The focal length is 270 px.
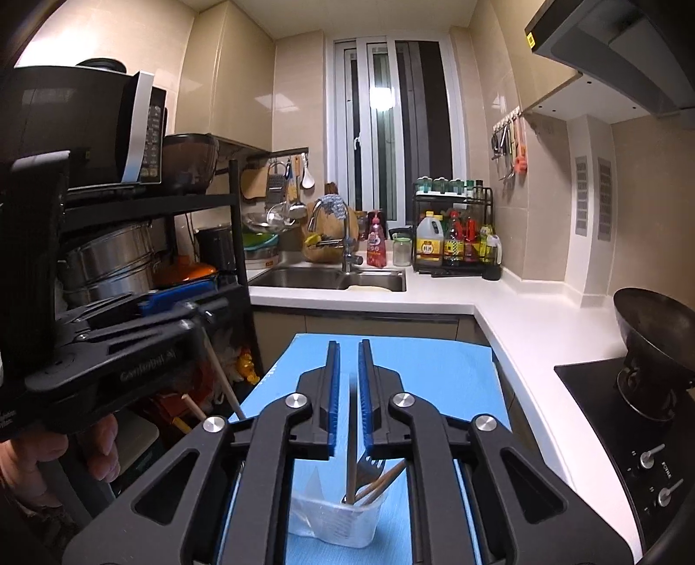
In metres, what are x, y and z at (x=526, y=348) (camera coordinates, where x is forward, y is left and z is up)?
(0.520, -0.429, -0.152)

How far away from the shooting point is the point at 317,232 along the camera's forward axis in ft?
3.981

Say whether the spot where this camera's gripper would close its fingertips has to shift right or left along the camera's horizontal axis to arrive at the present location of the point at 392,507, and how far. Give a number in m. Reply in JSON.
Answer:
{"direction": "right", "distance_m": 0.059}

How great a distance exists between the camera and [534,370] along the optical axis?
436mm

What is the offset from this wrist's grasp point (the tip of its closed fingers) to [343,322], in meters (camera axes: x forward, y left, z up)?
(0.787, 0.015, -0.094)

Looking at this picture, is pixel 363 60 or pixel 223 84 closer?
pixel 223 84

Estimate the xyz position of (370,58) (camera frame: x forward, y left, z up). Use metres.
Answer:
(1.167, -0.140, 1.358)

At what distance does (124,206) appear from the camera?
39.1 centimetres

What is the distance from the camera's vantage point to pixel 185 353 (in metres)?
0.087

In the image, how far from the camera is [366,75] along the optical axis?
121.6 cm

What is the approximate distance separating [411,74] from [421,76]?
5.9 centimetres

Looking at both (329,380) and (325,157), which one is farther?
(325,157)

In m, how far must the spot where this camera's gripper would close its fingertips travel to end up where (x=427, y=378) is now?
0.465

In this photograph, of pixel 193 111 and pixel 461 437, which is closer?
pixel 461 437

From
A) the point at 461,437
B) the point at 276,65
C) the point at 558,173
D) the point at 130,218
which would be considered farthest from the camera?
the point at 276,65

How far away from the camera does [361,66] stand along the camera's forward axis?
1199 mm

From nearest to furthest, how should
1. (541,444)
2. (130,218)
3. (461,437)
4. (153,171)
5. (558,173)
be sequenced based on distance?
(461,437) < (541,444) < (130,218) < (153,171) < (558,173)

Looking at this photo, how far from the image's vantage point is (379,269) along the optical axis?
1.308 meters

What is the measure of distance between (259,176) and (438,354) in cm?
133.4

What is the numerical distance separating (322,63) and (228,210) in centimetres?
103.0

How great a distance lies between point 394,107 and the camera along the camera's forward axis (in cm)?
124.9

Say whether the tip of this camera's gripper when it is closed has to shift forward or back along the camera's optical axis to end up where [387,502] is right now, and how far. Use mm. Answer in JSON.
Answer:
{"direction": "forward", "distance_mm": 141}

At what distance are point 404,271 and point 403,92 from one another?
103.5 centimetres

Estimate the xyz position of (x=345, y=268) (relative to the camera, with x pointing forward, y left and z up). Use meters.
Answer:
(1.309, 0.009, 0.080)

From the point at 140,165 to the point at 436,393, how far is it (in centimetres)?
76.7

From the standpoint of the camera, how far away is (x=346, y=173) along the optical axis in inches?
56.28

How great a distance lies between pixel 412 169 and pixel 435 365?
1.131 meters
